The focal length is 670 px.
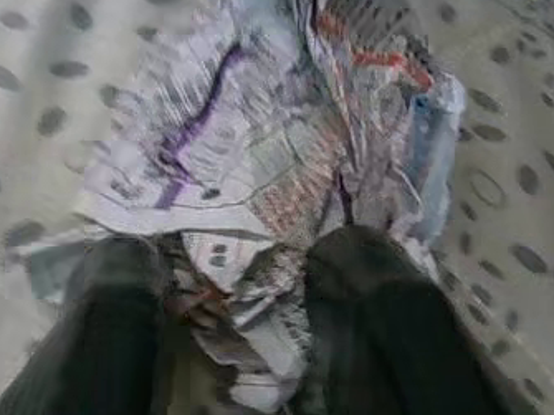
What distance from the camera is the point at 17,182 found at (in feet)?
0.391

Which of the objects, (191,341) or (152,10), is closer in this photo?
(191,341)

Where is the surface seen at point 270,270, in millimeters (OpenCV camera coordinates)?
(-1, 10, 105)

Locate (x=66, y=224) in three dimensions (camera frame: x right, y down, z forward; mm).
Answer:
(-37, 3, 116)

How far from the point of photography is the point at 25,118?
0.417 ft

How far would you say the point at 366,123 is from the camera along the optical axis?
12.3 cm

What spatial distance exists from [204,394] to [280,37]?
69mm

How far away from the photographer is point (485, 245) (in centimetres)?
14.2

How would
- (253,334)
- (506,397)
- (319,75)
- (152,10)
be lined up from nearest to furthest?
(506,397) < (253,334) < (319,75) < (152,10)

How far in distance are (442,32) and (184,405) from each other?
0.122 metres

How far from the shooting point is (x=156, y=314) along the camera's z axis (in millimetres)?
82

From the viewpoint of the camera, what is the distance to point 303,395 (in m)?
0.108

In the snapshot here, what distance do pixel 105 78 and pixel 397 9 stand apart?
0.060 metres

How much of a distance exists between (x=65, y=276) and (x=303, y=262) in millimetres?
39

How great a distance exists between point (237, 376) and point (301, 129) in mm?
44

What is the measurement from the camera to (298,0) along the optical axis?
0.429 ft

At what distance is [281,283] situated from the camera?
0.104m

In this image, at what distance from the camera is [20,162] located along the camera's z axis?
12.1 centimetres

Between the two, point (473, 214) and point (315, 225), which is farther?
point (473, 214)

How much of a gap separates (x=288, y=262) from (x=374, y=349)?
33 millimetres

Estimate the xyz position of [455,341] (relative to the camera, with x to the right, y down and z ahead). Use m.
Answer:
(0.018, 0.014, 0.072)

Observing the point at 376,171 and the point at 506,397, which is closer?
the point at 506,397

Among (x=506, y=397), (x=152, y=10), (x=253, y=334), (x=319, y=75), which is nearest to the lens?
(x=506, y=397)
